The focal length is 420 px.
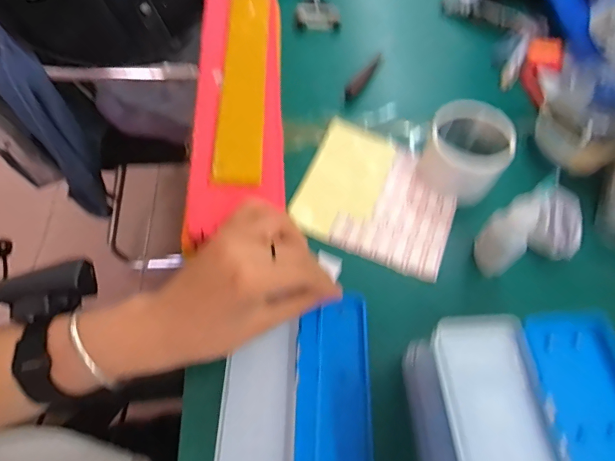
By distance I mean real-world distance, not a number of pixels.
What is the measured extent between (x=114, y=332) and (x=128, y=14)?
59.3cm

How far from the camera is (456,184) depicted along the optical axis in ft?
1.33

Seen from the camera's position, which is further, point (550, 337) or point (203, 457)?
point (203, 457)

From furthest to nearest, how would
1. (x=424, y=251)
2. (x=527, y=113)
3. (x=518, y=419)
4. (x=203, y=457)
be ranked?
(x=527, y=113) > (x=424, y=251) > (x=203, y=457) > (x=518, y=419)

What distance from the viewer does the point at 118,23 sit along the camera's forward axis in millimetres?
680

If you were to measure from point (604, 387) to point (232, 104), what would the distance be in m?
0.36

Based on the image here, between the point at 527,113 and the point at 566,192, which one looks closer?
the point at 566,192

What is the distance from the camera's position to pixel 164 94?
0.74m

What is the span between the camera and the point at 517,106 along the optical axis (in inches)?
19.29

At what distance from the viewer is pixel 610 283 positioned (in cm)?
39.8

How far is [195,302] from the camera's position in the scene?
281mm

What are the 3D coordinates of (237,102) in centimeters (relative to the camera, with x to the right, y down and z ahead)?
(-6.9, -12.5, 41.0)

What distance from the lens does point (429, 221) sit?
1.335ft

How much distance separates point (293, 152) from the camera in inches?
17.25

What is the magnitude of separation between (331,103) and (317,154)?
8.2 cm

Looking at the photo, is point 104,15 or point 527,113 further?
point 104,15

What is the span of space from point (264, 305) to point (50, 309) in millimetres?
165

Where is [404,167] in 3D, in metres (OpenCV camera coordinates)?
(0.101, -0.066, 0.437)

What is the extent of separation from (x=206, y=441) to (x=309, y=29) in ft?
1.64

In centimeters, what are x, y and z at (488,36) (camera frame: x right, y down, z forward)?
(23.7, -25.5, 54.9)

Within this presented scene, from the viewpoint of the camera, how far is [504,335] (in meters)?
0.26

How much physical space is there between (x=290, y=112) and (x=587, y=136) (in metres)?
0.30

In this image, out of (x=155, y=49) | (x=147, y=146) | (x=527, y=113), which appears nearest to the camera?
(x=527, y=113)
